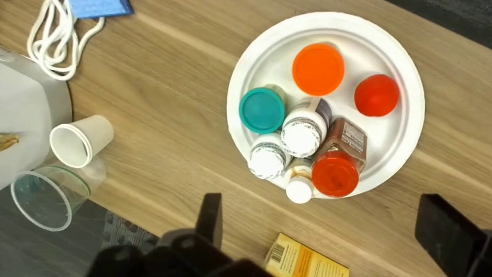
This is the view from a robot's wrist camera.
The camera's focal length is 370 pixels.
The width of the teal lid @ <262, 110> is 5.2 cm.
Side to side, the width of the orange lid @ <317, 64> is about 5.0 cm.
